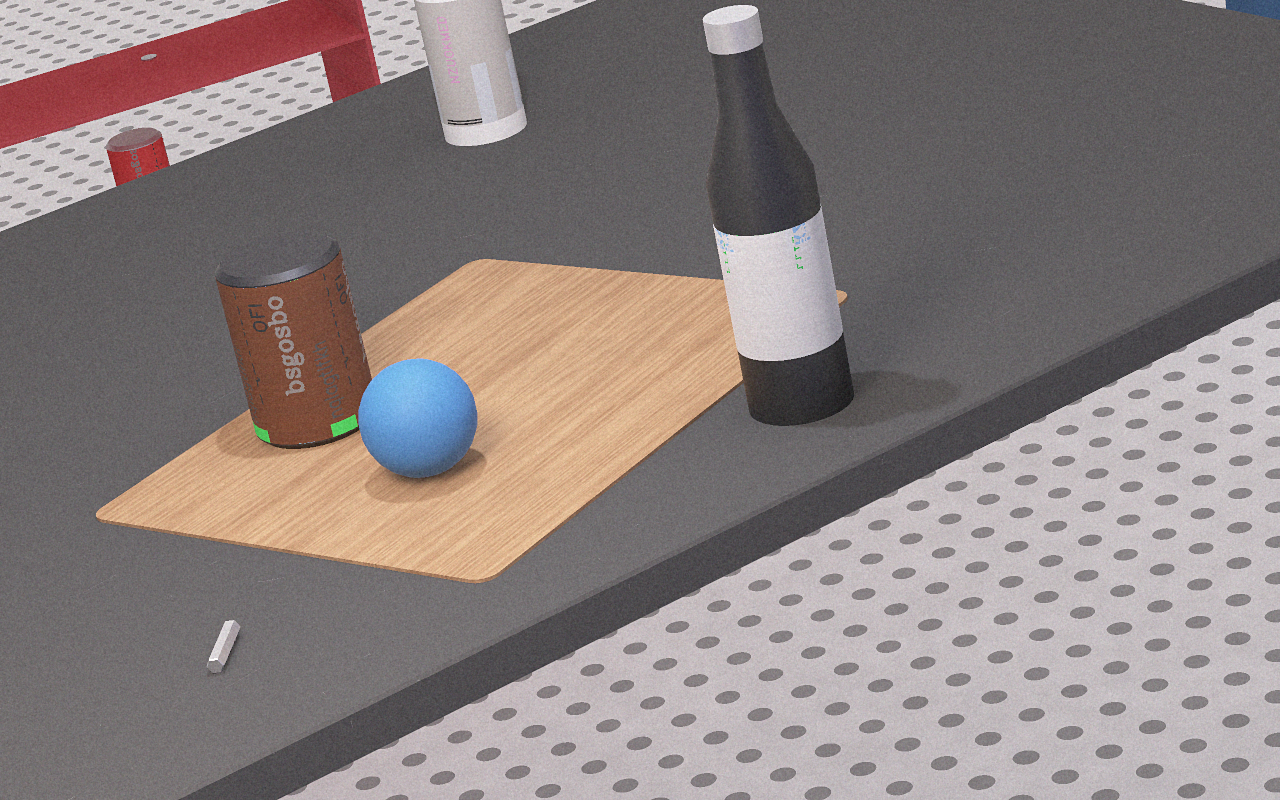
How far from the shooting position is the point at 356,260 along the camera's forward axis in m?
2.181

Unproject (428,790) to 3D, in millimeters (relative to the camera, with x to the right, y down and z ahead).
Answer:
(-214, 396, 3309)

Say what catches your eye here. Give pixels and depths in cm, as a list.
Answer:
- ball (417, 418): 179.6 cm

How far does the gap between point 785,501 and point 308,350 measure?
1.034 feet

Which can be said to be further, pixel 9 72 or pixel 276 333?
pixel 9 72

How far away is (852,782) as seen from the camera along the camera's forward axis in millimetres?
3170

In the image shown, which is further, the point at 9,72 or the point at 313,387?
the point at 9,72

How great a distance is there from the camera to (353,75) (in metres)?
3.856

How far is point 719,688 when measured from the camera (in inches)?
133.41

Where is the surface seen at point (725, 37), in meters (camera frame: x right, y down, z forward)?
(0.045, -0.193, 1.737)

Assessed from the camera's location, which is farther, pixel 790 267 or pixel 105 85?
pixel 105 85

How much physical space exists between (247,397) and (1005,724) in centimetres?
146.6

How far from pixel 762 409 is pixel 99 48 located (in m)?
4.374

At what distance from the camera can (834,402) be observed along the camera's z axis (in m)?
1.814

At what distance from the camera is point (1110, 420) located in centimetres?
379.2

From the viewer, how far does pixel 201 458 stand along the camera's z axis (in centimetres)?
192.1

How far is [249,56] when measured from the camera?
3748 mm

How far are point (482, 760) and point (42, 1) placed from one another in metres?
3.406
